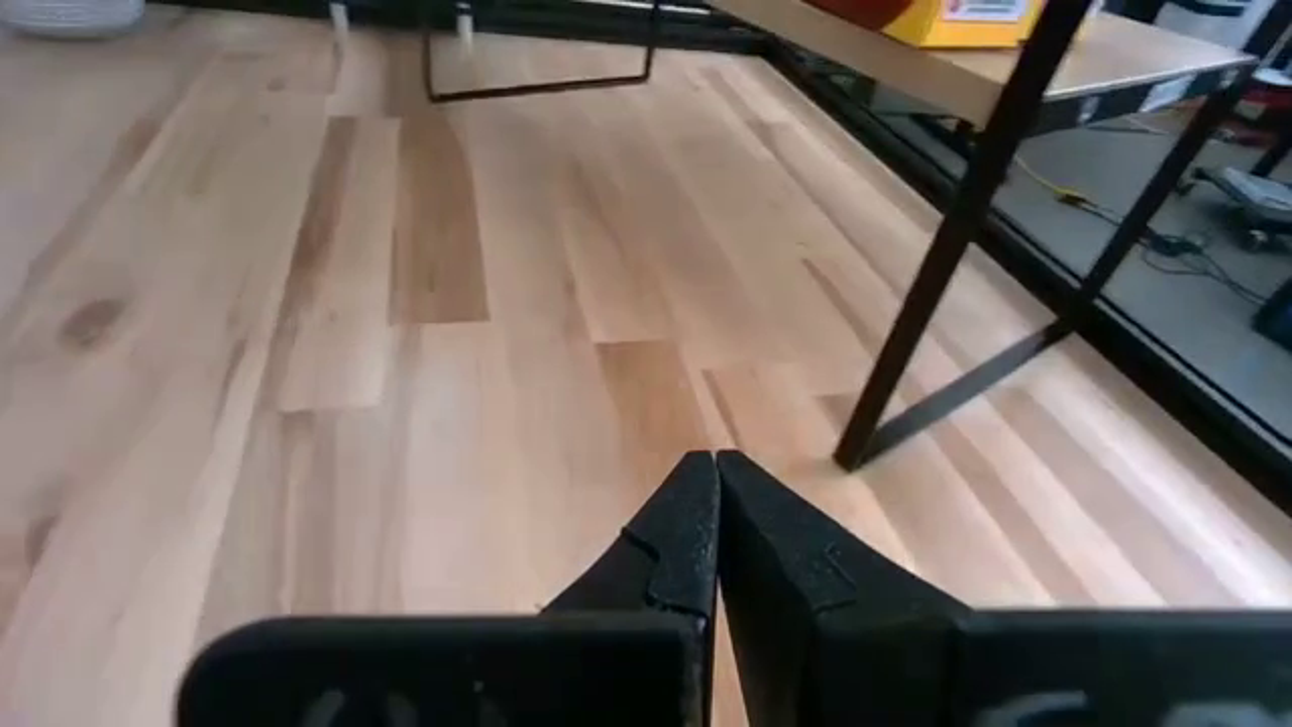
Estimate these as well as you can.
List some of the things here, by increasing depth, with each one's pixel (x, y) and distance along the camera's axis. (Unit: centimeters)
wooden shelf with black legs: [1115, 65]; 21.0 cm
black metal frame: [865, 437]; 25.2 cm

